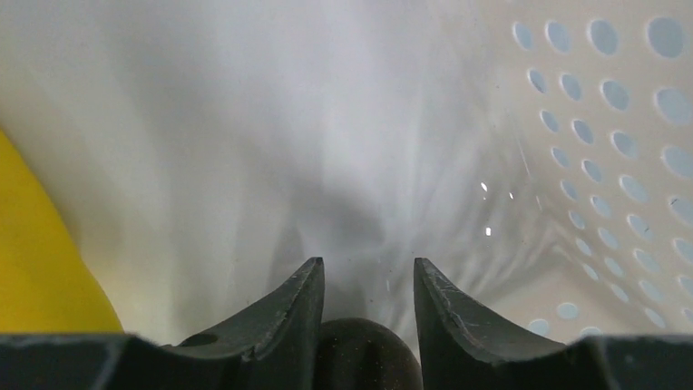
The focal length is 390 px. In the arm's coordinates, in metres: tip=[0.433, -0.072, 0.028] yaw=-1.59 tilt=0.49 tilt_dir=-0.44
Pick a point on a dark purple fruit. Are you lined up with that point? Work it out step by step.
Dark purple fruit: pixel (366, 383)
Where the gripper would land: (362, 250)
Gap right in the picture: about -0.008 m
Gap up in the picture: about -0.023 m
Picture right, in the arm's axes = (cos(yaw), sin(yaw)) = (cos(-1.59), sin(-1.59)) = (-0.019, -1.000)
Picture up, in the arm's axes = (-sin(yaw), cos(yaw)) = (1.000, -0.019)
Move = gap right * picture right + gap up * picture up = -0.008 * (-0.019, -1.000) + (-0.023) * (1.000, -0.019) = (-0.023, 0.008) m
Goal = tip + move = (0.433, -0.072) + (-0.023, 0.008) = (0.410, -0.064) m
Distance to move = sqrt((-0.023)^2 + 0.008^2) = 0.024 m
Lined up (within 0.02 m)? 0.024 >= 0.02, so no
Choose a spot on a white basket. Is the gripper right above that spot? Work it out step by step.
White basket: pixel (508, 138)
Where the gripper would land: (362, 250)
Gap right in the picture: about 0.058 m
Gap up in the picture: about 0.045 m
Picture right, in the arm's axes = (cos(yaw), sin(yaw)) = (cos(-1.59), sin(-1.59)) = (-0.019, -1.000)
Picture up, in the arm's axes = (-sin(yaw), cos(yaw)) = (1.000, -0.019)
Move = gap right * picture right + gap up * picture up = 0.058 * (-0.019, -1.000) + 0.045 * (1.000, -0.019) = (0.044, -0.059) m
Goal = tip + move = (0.433, -0.072) + (0.044, -0.059) = (0.477, -0.131) m
Distance to move = sqrt(0.044^2 + (-0.059)^2) = 0.074 m
Lined up (within 0.02 m)? 0.074 >= 0.02, so no
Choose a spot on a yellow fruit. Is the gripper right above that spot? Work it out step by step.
Yellow fruit: pixel (46, 298)
Where the gripper would land: (362, 250)
Gap right in the picture: about -0.094 m
Gap up in the picture: about 0.015 m (as if seen from straight overhead; perspective puts the point's pixel below the landing spot)
Picture right, in the arm's axes = (cos(yaw), sin(yaw)) = (cos(-1.59), sin(-1.59)) = (-0.019, -1.000)
Picture up, in the arm's axes = (-sin(yaw), cos(yaw)) = (1.000, -0.019)
Move = gap right * picture right + gap up * picture up = -0.094 * (-0.019, -1.000) + 0.015 * (1.000, -0.019) = (0.017, 0.094) m
Goal = tip + move = (0.433, -0.072) + (0.017, 0.094) = (0.450, 0.022) m
Distance to move = sqrt(0.017^2 + 0.094^2) = 0.096 m
Lined up (within 0.02 m)? 0.096 >= 0.02, so no
